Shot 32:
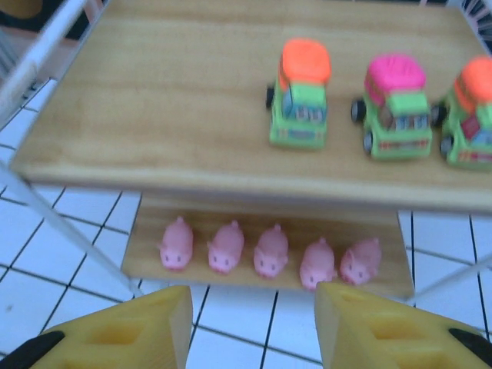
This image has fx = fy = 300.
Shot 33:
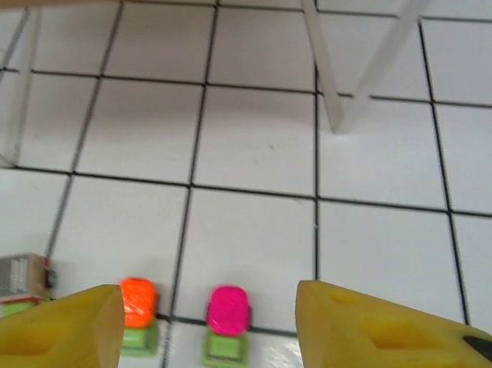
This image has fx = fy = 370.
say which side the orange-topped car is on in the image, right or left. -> left
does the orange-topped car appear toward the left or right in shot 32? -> right
